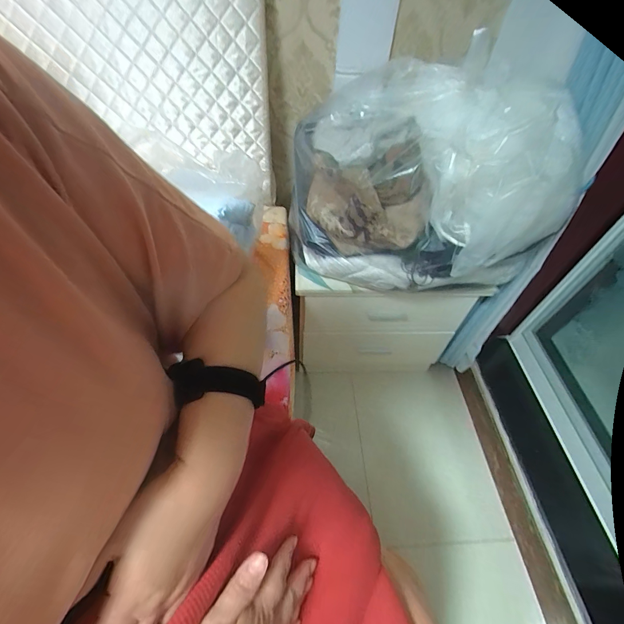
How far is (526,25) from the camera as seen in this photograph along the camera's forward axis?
54.1 centimetres

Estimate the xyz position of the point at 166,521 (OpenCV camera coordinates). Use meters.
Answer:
(-0.098, 0.141, 0.215)

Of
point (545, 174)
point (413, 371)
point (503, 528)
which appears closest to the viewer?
point (545, 174)

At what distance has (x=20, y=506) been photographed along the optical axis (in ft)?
0.466

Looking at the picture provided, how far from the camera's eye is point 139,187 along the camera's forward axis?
194 mm

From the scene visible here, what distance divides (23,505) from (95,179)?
0.159 meters

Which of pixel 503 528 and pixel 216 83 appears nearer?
pixel 216 83

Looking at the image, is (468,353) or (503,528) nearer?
(503,528)

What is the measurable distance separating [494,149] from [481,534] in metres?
0.990

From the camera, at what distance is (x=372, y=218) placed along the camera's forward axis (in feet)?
1.986

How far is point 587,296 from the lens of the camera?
910 millimetres

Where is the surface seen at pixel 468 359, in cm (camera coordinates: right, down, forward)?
(55.3, 16.7, 113.2)

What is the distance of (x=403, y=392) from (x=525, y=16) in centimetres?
101.7

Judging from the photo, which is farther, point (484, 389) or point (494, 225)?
point (484, 389)

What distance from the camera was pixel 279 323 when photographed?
659mm

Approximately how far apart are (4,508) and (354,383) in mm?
1124

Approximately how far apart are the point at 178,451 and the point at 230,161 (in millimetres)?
592

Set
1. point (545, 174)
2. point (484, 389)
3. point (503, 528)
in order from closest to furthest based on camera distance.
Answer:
point (545, 174) < point (503, 528) < point (484, 389)

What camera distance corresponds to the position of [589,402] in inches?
37.99

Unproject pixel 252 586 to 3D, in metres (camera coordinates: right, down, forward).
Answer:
(-0.048, 0.220, 0.257)

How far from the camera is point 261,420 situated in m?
0.376

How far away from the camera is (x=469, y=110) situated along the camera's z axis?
1.870ft

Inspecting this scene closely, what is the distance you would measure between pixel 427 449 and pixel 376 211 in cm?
85.2
